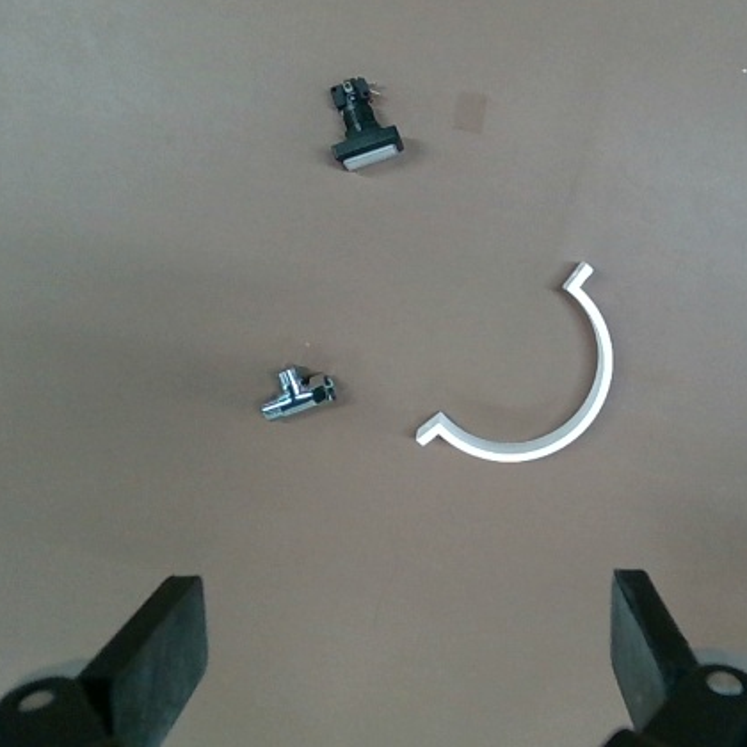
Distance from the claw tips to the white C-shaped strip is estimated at 40.9 cm.
